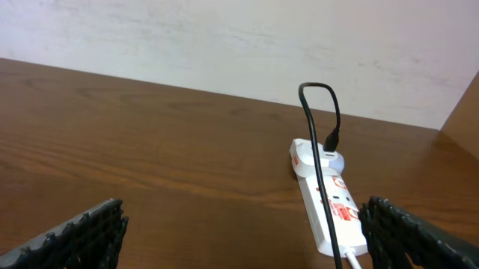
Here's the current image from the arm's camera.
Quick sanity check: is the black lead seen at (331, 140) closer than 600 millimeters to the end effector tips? yes
